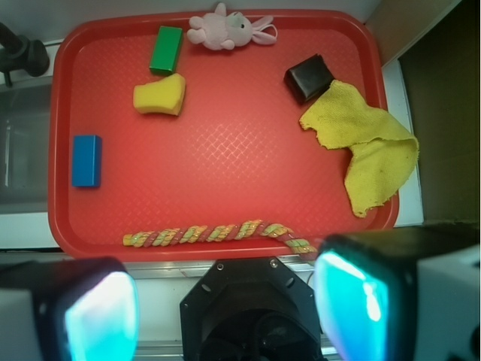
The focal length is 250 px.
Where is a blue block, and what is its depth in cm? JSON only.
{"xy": [87, 161], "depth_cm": 29.2}
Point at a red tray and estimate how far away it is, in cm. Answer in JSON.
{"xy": [225, 180], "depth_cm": 30.6}
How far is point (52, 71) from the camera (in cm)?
32.2
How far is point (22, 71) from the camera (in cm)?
32.1
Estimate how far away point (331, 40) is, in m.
0.328
